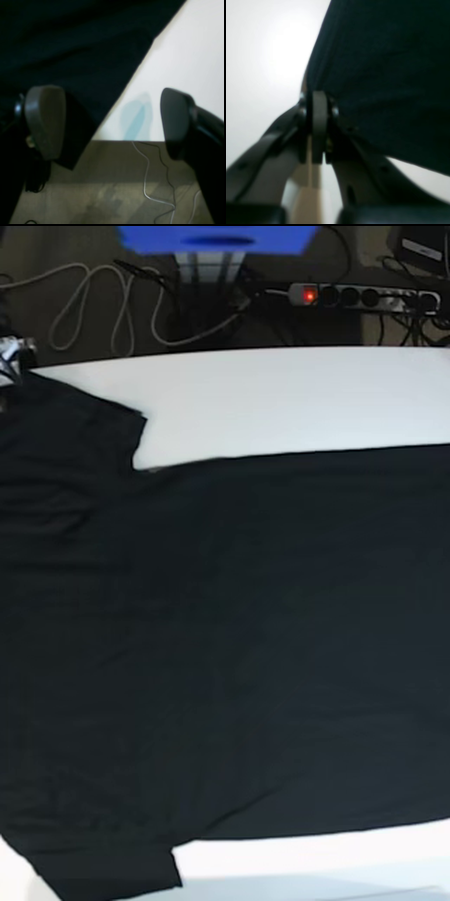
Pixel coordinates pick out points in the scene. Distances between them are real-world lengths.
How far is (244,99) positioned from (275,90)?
0.022 meters

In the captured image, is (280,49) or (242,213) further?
(280,49)

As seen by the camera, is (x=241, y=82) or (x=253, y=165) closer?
(x=253, y=165)

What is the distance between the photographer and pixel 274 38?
11.7 centimetres

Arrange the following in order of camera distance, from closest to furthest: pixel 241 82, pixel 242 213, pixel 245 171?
pixel 242 213, pixel 245 171, pixel 241 82

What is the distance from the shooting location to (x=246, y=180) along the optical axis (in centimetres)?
5.1

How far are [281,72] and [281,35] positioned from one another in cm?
2.7

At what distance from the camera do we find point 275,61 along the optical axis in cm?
11.7

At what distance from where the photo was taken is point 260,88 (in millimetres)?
111

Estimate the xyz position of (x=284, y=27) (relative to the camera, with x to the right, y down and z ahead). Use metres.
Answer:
(-0.040, -0.063, 0.121)

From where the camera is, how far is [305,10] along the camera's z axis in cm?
12.7

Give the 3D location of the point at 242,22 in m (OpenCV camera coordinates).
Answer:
(-0.067, -0.063, 0.110)

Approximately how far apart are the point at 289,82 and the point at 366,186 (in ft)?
0.285

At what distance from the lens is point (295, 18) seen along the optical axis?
0.407 feet

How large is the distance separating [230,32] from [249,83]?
0.123 ft

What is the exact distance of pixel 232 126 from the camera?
0.103m

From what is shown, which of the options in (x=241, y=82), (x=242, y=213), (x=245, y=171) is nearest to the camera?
(x=242, y=213)

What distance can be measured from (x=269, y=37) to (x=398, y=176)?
0.117 meters

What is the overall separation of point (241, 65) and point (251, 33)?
0.025m

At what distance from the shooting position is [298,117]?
0.303 feet

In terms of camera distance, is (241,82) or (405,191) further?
(241,82)

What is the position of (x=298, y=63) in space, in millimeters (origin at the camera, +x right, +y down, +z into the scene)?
(-29, -36, 123)

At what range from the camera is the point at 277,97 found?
0.378 feet
